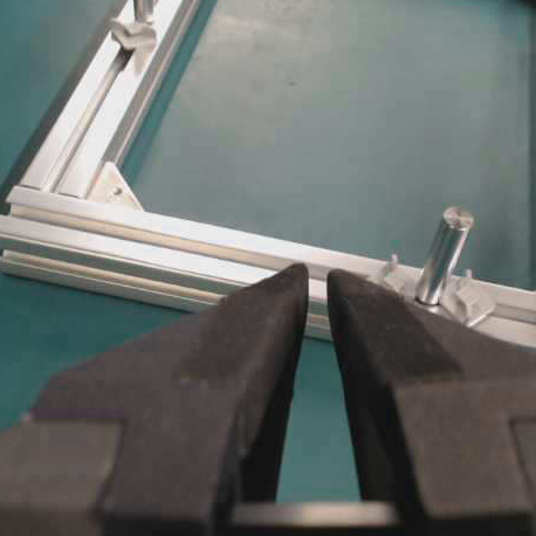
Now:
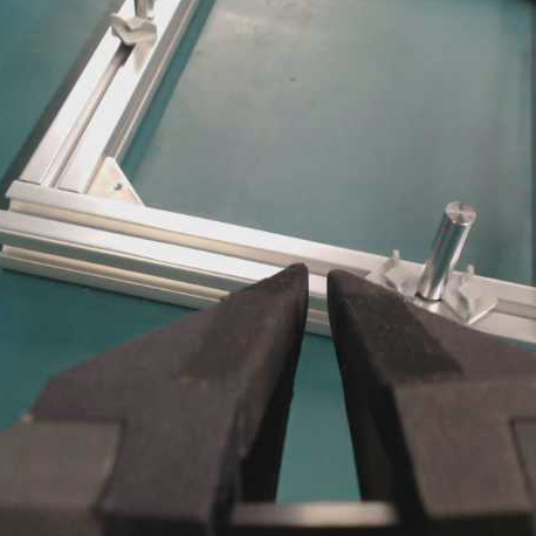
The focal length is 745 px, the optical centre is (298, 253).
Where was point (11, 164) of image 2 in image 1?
[11, 169]
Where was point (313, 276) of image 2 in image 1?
[313, 281]
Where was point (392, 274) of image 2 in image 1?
[391, 278]
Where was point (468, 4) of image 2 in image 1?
[467, 7]
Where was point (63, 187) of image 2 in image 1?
[64, 192]
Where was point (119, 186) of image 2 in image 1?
[120, 191]
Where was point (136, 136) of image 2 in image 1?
[136, 140]
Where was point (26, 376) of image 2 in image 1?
[27, 380]
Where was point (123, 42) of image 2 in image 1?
[123, 47]
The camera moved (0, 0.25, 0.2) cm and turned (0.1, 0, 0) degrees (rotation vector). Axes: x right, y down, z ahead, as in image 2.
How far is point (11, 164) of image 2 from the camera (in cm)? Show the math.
Same point in image 1: (11, 169)
Lens distortion: small
With the camera's turn undone = (11, 169) rotated by (-0.1, 0, 0) degrees = (11, 170)
Parallax in y = 170 - 164 = 6 px, too small to triangulate
Estimated depth ~ 38.6 cm
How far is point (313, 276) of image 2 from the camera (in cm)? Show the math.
Same point in image 1: (313, 281)
Lens distortion: small
With the camera's turn undone = (313, 281) rotated by (-0.1, 0, 0) degrees = (313, 282)
Parallax in y = 282 - 276 = 6 px, too small to triangulate
Estimated depth ~ 33.1 cm
